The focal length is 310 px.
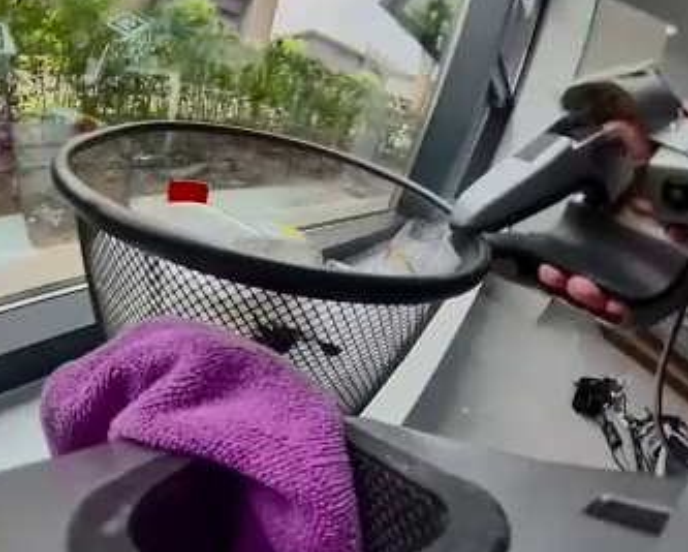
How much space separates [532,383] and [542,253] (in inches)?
48.93

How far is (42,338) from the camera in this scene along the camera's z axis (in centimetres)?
20.8

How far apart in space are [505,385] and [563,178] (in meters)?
1.116

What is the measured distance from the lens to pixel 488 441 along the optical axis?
82.7 centimetres

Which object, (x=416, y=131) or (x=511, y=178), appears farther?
(x=416, y=131)

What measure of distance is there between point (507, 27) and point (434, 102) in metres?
0.309

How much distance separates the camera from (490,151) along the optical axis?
153.7 cm

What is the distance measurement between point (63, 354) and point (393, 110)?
0.840 m

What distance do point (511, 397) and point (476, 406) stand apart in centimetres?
19.9

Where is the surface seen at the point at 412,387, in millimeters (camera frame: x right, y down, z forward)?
(102, 161, 447)

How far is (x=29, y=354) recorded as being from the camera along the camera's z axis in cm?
19.9

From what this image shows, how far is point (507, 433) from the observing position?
2.930 feet

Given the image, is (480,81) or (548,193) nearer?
(548,193)

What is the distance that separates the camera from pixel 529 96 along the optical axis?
136.5cm

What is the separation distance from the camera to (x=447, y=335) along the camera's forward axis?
0.601m

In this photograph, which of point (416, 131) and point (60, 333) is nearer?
point (60, 333)

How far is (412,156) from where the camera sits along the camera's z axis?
931 mm

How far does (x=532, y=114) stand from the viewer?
1389 millimetres

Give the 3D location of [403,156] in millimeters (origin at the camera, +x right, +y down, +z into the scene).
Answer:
(186, -354, 907)

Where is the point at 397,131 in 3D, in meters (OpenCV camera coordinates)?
(0.156, -0.393, 0.819)

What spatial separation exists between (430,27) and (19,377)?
105.0cm
